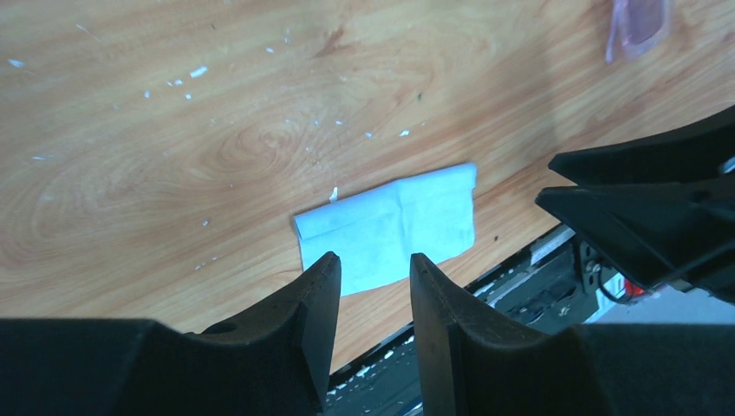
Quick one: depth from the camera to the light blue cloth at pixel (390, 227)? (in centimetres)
25.5 cm
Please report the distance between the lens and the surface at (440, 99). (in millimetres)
254 mm
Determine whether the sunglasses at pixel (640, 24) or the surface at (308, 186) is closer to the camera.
the surface at (308, 186)
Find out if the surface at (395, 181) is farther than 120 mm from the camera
yes
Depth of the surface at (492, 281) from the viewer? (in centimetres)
32.1 cm
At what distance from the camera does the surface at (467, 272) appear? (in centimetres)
30.3 cm
